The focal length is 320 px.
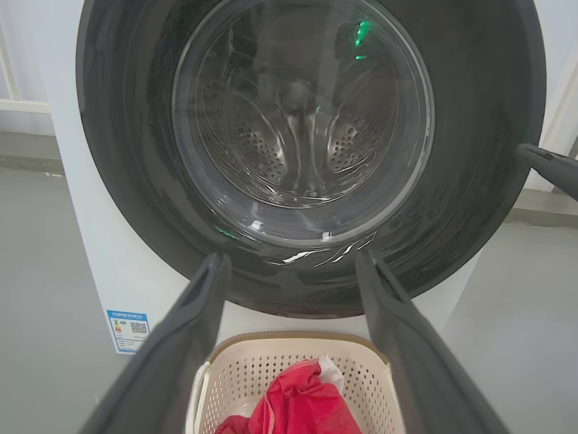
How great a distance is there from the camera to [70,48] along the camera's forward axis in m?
0.341

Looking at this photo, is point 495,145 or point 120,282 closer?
point 495,145

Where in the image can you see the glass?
(304, 119)

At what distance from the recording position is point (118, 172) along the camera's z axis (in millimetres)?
381

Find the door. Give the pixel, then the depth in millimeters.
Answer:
(292, 256), 450 millimeters

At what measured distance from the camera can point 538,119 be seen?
28.2cm

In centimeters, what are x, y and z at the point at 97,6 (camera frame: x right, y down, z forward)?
(-18.3, -20.1, 29.6)

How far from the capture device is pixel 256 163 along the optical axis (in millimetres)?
456

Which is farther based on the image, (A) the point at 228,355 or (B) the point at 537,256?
(B) the point at 537,256

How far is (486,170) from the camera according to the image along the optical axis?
33.7cm

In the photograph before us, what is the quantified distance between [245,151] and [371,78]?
19.2cm

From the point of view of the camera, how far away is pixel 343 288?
445 millimetres

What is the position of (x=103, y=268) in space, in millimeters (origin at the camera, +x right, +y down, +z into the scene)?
(-283, 79, 501)

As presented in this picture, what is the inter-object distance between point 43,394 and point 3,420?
60 millimetres

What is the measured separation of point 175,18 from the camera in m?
0.313

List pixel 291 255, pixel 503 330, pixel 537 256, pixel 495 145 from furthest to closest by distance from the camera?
pixel 537 256, pixel 503 330, pixel 291 255, pixel 495 145

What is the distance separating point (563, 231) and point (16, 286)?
5.965 ft

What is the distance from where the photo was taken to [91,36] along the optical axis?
0.309 m

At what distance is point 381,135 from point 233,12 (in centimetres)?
22.1
